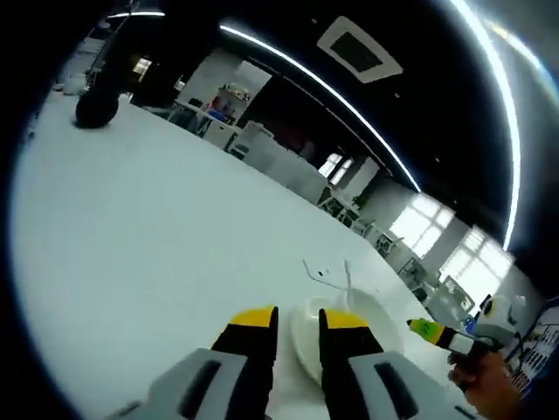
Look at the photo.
Query: Tell me how far into the scene the white table at column 148, row 236 sits, measured from the camera. Report lengths in feet. Tell me briefly.
Result: Somewhere near 0.5 ft.
Query: Give me the depth of the point at column 447, row 238. Report lengths in feet. Tell me briefly.
Result: Maybe 11.6 ft.
Query: The point at column 224, row 113 or the point at column 378, row 297: which one is farther away from the camera? Tell me briefly.
Result: The point at column 224, row 113 is the more distant one.
